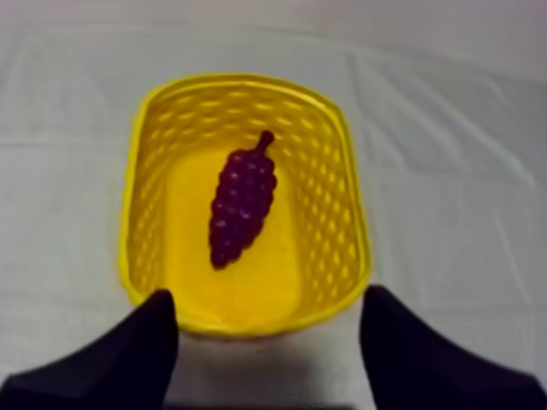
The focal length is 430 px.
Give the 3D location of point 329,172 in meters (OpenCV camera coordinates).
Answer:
(0.049, -0.028, 0.373)

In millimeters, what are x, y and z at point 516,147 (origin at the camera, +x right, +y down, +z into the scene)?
(353, -84, 540)

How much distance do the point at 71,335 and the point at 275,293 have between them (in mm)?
192

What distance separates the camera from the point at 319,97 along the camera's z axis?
36.3 centimetres

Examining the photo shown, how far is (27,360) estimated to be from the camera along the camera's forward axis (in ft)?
1.033

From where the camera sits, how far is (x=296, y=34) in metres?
0.545

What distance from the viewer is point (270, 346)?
364 millimetres

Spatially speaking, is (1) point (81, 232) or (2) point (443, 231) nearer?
(1) point (81, 232)

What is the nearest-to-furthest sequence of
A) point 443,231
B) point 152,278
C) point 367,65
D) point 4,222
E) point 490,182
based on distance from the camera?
point 152,278 → point 4,222 → point 443,231 → point 490,182 → point 367,65

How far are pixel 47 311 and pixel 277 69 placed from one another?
1.253ft

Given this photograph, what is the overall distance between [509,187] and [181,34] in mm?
476

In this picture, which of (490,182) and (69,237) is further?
(490,182)

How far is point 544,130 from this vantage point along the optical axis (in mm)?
576

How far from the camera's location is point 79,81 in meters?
0.455

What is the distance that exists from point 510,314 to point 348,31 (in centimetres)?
41.8

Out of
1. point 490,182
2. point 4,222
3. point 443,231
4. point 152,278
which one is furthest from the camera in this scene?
point 490,182

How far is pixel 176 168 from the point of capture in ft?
1.364

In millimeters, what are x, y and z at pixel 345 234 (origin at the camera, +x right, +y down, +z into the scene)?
(59, 25, 345)

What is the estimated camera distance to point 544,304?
1.414 ft

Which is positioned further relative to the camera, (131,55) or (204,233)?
(131,55)

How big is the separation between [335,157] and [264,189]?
67 millimetres

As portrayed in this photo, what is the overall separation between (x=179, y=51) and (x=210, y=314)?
0.323m

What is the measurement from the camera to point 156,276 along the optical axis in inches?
13.45
